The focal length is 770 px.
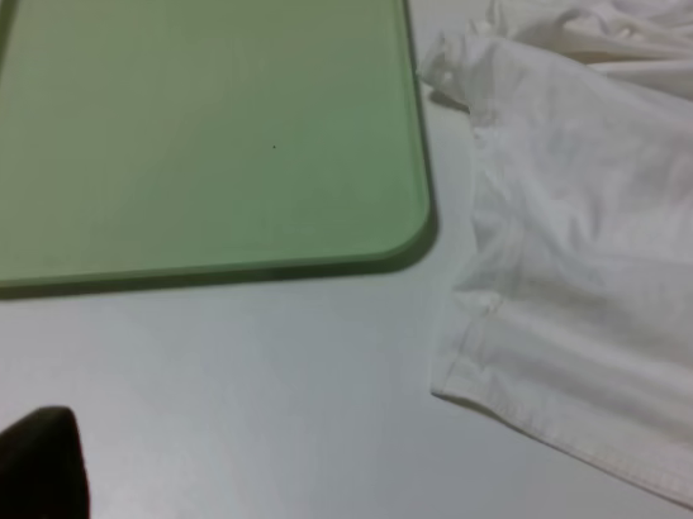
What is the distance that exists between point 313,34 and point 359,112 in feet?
0.233

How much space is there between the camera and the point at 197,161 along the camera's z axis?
1.450 feet

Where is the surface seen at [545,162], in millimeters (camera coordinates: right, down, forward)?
(110, -53, 423)

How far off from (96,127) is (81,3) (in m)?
0.109

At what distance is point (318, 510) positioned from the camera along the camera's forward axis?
34.0cm

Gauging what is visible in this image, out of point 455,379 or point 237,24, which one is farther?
point 237,24

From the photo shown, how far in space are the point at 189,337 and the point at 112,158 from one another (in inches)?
4.94

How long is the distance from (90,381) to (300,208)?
139 millimetres

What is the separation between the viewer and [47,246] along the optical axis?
41.6 cm

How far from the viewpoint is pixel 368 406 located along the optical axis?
0.364 meters

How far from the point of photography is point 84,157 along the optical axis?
0.446 metres

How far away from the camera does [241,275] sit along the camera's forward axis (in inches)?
15.88

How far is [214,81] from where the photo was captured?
47.3 centimetres

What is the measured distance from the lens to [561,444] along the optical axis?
34.9 centimetres

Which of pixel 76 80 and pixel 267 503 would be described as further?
pixel 76 80

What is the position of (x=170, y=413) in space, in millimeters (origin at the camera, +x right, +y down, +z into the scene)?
(-83, 72, 366)

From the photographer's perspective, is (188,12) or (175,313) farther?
(188,12)

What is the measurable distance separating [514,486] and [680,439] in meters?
0.079

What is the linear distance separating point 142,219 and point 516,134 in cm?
21.2

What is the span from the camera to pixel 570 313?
0.381m

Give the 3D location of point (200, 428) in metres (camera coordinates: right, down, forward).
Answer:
(-0.068, 0.079, 0.362)
